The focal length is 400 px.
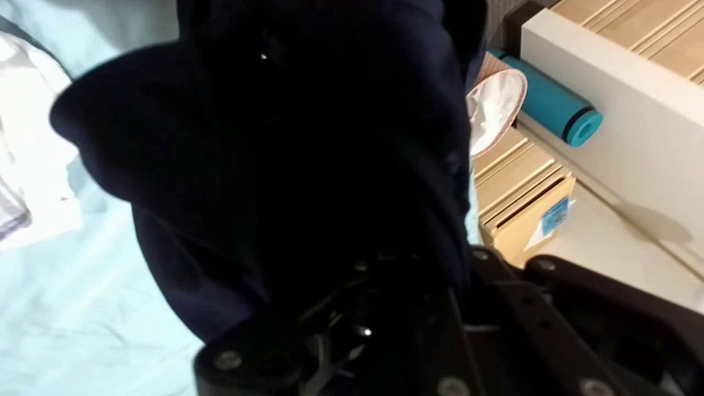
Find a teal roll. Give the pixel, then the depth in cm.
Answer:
(555, 104), 171.2 cm

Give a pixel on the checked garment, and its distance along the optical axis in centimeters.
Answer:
(12, 212), 34.3 centimeters

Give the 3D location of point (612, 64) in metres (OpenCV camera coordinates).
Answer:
(0.980, -0.513, 1.532)

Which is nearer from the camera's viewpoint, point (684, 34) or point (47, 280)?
point (47, 280)

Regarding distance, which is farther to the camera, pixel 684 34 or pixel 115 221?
pixel 684 34

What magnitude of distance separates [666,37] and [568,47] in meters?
0.416

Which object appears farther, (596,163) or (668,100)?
(596,163)

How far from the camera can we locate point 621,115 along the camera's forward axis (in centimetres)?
157.9

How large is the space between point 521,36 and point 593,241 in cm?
108.0

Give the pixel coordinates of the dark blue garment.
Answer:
(335,138)

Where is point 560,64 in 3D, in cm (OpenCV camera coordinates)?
(86.4, -56.6, 168.8)

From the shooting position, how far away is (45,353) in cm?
58.0

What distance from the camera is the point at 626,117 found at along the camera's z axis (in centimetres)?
156.6

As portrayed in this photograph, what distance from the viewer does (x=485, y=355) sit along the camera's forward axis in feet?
0.287

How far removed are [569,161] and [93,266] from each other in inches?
82.49

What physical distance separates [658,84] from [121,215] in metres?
1.711

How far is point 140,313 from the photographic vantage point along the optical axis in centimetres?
63.8

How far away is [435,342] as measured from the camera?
81 mm

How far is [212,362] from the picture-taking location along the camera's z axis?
0.083m

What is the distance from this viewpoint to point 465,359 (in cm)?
7.5
